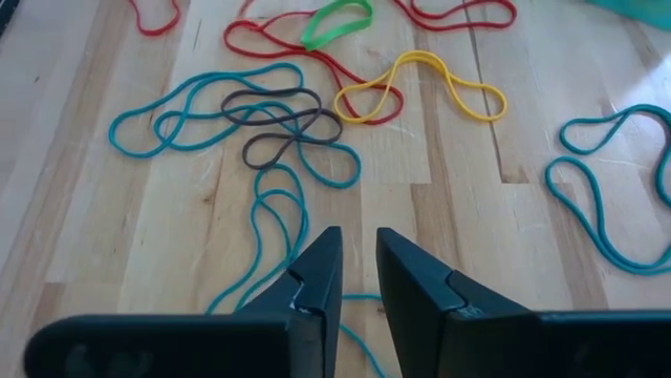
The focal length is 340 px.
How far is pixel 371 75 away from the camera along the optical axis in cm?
24.3

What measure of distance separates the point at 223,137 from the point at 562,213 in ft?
0.702

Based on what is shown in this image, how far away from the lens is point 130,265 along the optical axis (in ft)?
0.625

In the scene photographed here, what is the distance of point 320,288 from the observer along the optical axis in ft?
0.220

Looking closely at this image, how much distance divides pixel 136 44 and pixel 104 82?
39 millimetres

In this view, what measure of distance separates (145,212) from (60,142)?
8.4cm

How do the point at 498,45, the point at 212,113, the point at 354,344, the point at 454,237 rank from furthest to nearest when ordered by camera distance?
the point at 498,45
the point at 212,113
the point at 454,237
the point at 354,344

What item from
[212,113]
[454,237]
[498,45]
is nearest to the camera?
[454,237]

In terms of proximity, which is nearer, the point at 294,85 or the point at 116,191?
the point at 116,191

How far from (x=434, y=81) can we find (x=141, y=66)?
213mm

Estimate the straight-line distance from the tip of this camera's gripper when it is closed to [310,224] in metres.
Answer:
0.093

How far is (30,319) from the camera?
0.180 metres

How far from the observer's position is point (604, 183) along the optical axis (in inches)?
8.18

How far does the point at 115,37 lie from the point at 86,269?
17.8cm

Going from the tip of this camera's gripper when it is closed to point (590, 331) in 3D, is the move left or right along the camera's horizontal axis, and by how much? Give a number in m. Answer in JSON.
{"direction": "right", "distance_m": 0.016}

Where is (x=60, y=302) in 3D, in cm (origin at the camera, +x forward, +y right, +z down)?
(18.3, -14.8, 6.2)

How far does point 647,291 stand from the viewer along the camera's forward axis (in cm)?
18.2

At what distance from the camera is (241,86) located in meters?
0.239

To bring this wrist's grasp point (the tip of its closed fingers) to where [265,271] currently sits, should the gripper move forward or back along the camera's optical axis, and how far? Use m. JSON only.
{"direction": "forward", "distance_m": 0.079}

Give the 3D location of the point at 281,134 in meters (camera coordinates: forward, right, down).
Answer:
(0.221, -0.034, -0.034)

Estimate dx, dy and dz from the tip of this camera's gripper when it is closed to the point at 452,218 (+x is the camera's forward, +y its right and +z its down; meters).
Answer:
(0.091, 0.059, 0.000)

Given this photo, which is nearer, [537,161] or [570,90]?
[537,161]

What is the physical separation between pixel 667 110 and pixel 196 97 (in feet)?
1.052

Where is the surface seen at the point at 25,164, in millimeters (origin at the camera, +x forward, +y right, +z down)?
(217, -198, -15)

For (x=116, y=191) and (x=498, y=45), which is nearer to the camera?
(x=116, y=191)

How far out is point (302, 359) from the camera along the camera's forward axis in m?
0.037

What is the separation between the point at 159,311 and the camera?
0.181 m
